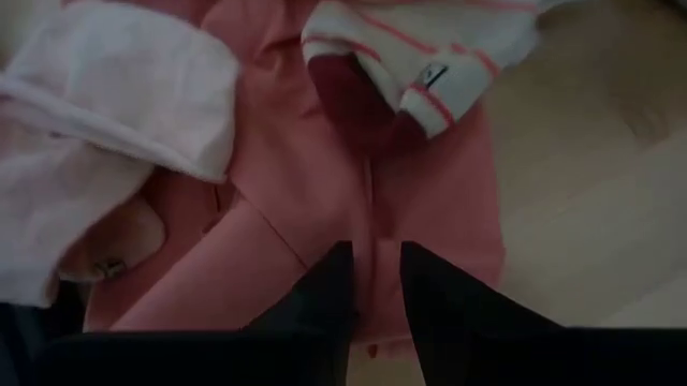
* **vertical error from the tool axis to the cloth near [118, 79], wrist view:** 5.3 cm up
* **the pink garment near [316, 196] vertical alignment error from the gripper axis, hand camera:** 1.4 cm up
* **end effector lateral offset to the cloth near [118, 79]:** 8.5 cm left
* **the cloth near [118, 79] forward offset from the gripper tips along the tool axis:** 2.2 cm
